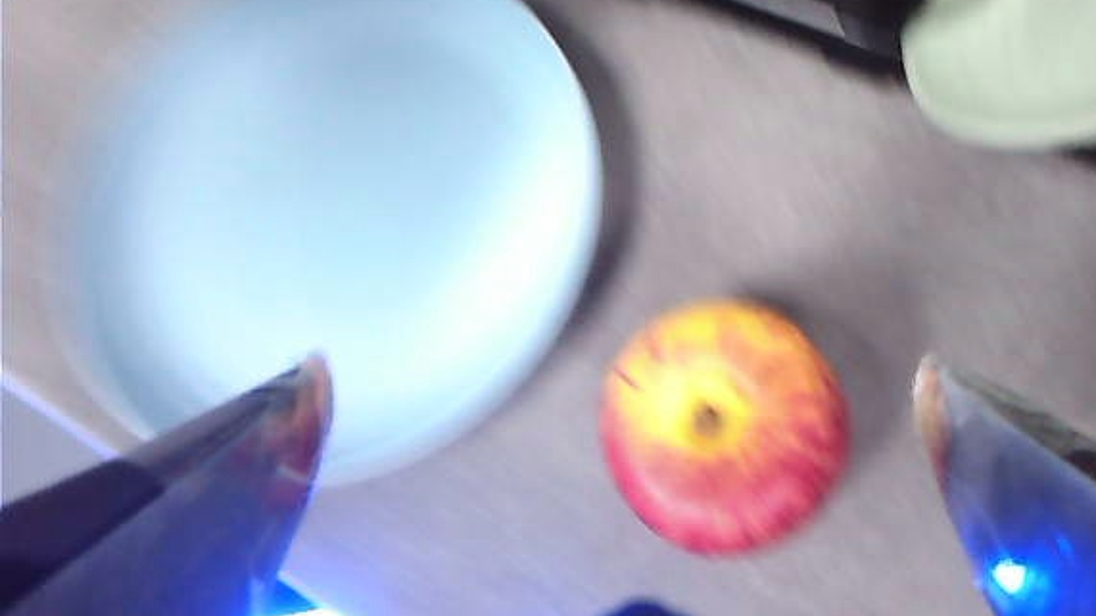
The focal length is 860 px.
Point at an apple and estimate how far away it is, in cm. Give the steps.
Position in the image: (728, 421)
Endpoints: (667, 314), (779, 537)
Span in pixels = √((779 − 667)² + (537 − 314)²) = 250 px
Actual span ≈ 6.5 cm
Distance = focal length × actual span / span in pixels = 860 × 6.5 / 250 = 22.4 cm
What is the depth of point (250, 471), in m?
0.084
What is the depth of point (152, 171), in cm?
33.8
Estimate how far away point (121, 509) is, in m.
0.066
